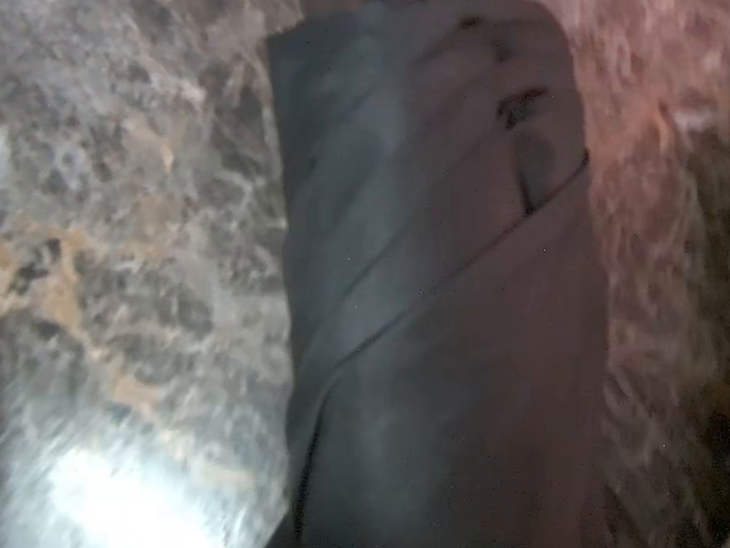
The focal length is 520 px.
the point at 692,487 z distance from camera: 11.1 centimeters
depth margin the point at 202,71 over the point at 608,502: 2.3 centimeters
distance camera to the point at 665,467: 11.1 centimeters
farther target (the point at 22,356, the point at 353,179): the point at 22,356
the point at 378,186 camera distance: 7.1 centimeters
